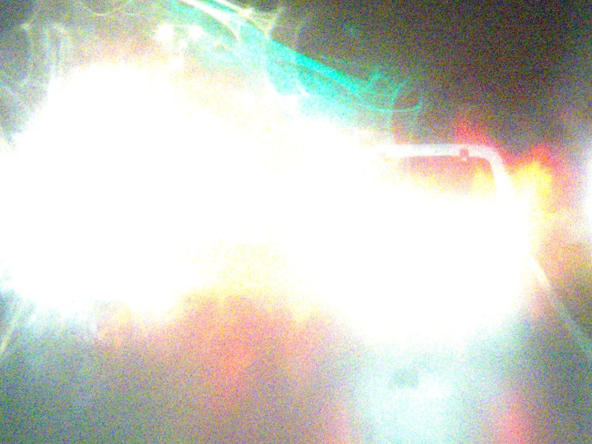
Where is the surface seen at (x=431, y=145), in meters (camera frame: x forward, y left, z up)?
(16.40, -1.14, 0.64)

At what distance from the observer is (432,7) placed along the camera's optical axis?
1627cm

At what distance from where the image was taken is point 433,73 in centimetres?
1620

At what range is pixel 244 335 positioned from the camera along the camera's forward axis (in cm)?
1639

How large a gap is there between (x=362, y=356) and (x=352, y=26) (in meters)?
2.74

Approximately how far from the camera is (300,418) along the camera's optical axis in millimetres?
16261

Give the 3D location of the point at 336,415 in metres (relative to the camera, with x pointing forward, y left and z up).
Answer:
(16.40, -0.34, -1.62)

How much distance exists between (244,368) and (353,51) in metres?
2.79

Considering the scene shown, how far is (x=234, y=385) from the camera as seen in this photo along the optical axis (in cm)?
1619

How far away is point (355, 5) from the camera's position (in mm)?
16325

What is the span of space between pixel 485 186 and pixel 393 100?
1055mm

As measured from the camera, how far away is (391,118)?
53.7ft

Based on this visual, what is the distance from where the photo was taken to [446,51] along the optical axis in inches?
639

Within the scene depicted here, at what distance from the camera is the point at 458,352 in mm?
16250

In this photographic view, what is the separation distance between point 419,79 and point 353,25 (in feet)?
2.35

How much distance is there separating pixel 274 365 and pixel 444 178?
2.11 meters

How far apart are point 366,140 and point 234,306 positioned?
5.81 ft

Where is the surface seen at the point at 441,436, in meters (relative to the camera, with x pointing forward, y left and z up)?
(16.21, -1.22, -1.78)
